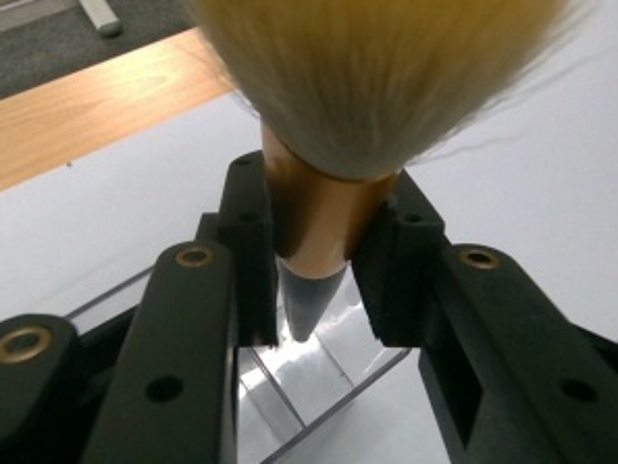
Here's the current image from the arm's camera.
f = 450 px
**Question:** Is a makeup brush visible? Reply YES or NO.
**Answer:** YES.

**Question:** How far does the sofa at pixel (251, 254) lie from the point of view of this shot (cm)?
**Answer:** Not visible.

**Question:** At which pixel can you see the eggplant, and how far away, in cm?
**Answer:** Not in the image.

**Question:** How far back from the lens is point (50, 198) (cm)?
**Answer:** 25.1 cm.

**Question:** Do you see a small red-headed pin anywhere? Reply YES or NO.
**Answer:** NO.

